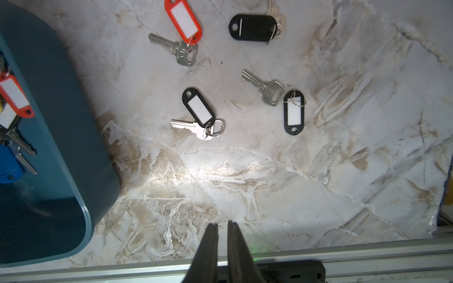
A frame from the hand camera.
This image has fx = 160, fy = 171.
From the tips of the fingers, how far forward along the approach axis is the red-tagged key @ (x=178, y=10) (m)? 0.136 m
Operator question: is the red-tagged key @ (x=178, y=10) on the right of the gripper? no
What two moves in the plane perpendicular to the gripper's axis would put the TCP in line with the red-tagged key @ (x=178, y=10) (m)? left by 0.047 m, up by 0.127 m
